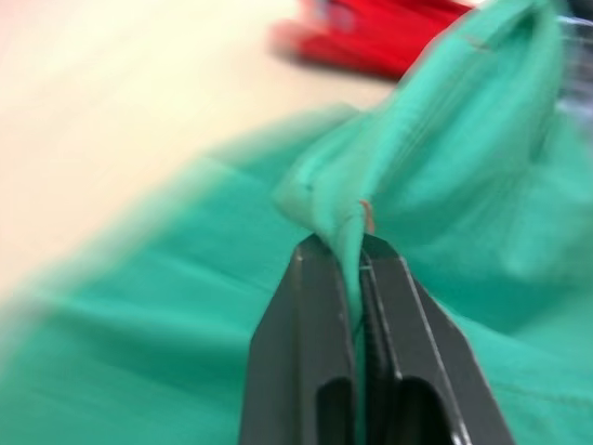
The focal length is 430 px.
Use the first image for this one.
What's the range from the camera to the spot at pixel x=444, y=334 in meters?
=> ~0.064 meters
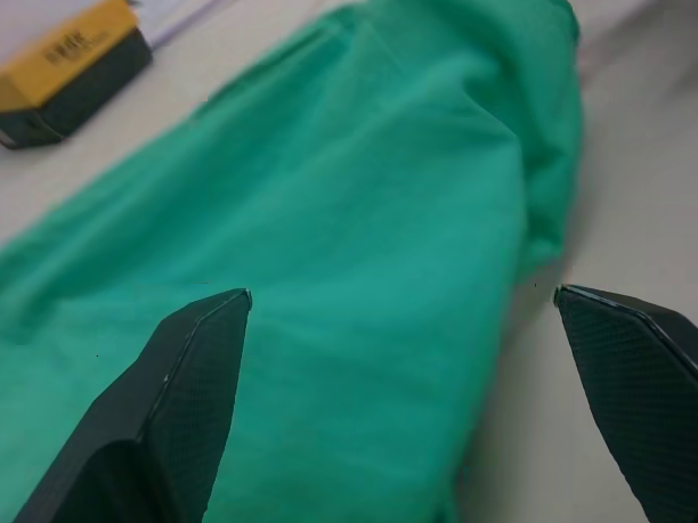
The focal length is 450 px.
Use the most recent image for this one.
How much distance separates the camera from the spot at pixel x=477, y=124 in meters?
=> ~0.157 meters
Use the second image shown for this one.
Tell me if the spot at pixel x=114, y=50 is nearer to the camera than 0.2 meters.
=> no
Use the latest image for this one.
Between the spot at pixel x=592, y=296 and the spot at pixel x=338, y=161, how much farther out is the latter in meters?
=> ~0.078 meters
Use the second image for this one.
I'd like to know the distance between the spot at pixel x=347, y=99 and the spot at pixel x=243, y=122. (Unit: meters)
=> ~0.050 meters
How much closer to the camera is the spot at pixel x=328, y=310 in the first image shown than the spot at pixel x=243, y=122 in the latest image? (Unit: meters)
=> 0.135 meters
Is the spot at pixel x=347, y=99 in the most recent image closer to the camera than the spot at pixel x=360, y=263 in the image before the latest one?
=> no
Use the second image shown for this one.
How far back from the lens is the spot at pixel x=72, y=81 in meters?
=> ~0.514 meters
